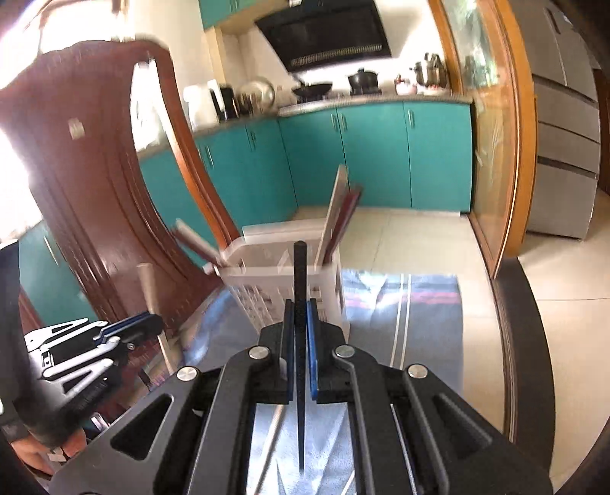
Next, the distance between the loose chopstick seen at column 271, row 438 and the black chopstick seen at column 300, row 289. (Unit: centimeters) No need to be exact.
24 cm
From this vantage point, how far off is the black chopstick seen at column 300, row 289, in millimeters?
110 mm
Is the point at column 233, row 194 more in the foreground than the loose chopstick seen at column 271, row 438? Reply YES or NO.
NO
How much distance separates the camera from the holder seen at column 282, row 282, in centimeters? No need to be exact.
25 cm
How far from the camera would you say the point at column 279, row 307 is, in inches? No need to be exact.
11 in
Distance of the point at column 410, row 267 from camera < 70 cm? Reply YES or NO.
NO
